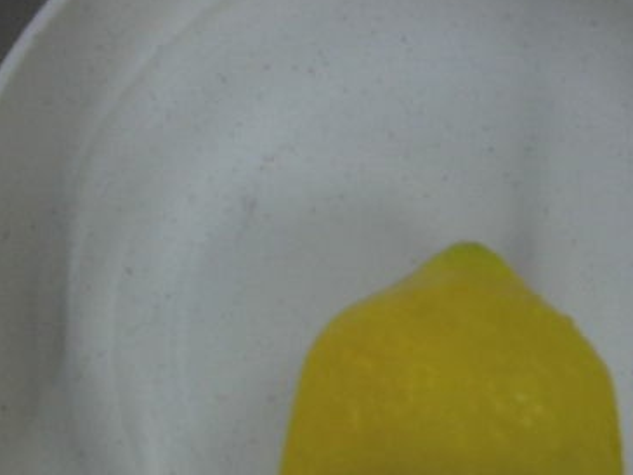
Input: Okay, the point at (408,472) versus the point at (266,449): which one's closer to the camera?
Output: The point at (408,472) is in front.
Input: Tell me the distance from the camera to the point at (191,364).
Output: About 17.4 centimetres from the camera.
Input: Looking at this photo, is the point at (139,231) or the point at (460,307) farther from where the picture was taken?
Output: The point at (139,231), by depth.
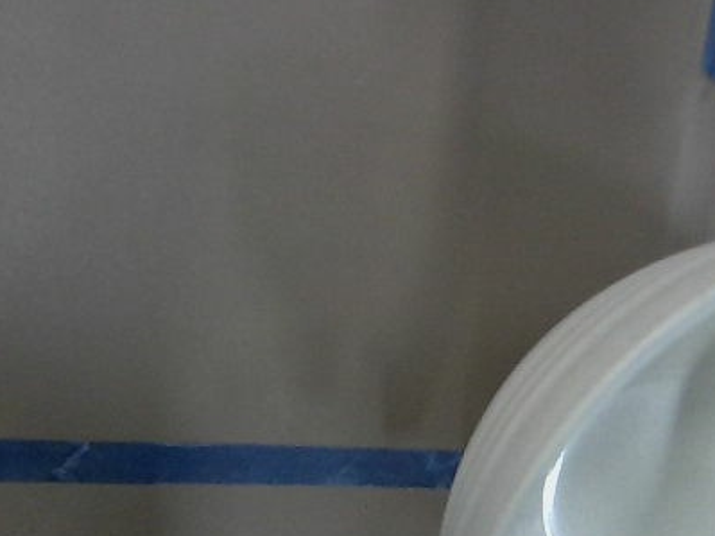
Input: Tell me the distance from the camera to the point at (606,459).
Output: About 19.2 centimetres from the camera.
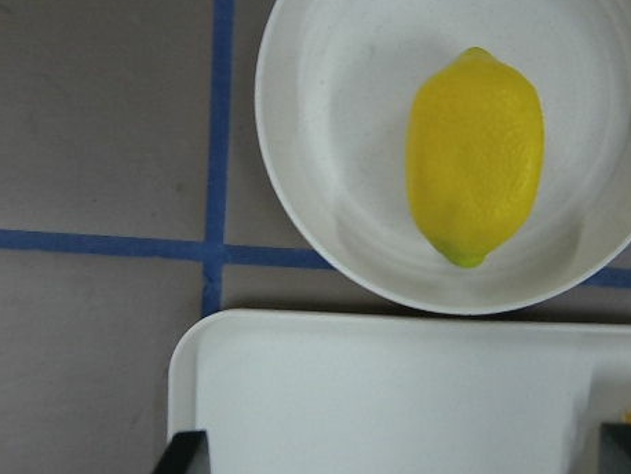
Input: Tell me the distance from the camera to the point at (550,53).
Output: About 30.1 centimetres from the camera.
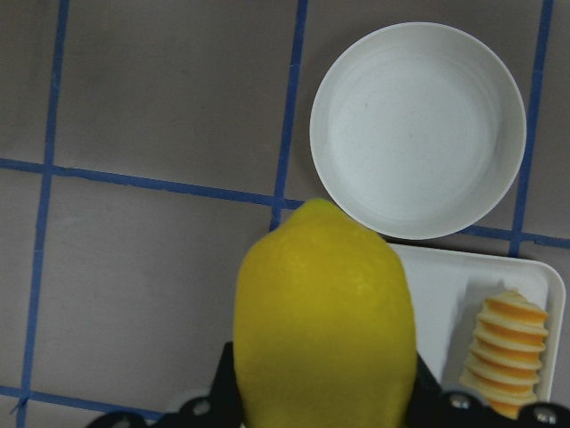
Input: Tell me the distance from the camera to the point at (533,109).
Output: About 40.3 centimetres from the camera.
